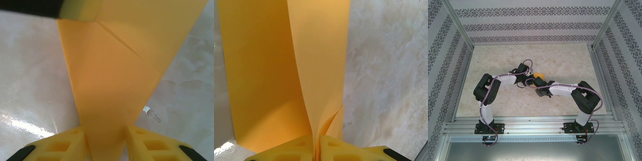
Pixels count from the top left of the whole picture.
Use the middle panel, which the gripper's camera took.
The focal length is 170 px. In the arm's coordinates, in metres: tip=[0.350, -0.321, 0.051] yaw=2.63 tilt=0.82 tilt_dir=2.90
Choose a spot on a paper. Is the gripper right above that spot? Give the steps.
Paper: pixel (266, 60)
Going straight down, the gripper lands at: (286, 124)
Gap right in the picture ≈ -0.010 m
Gap up in the picture ≈ 0.042 m
Picture right, in the arm's axes = (cos(yaw), sin(yaw)) = (cos(2.63), sin(2.63)) = (-0.872, 0.490)
Picture up, in the arm's axes = (-sin(yaw), cos(yaw)) = (-0.490, -0.872)
Move = gap right × picture right + gap up × picture up = -0.010 × (-0.872, 0.490) + 0.042 × (-0.490, -0.872) = (-0.012, -0.042) m
Goal = tip + move = (0.350, -0.321) + (-0.012, -0.042) = (0.338, -0.363) m
Length of the move = √((-0.012)² + (-0.042)²) = 0.044 m
Lined up (within 0.02 m)? 0.044 ≥ 0.02, so no
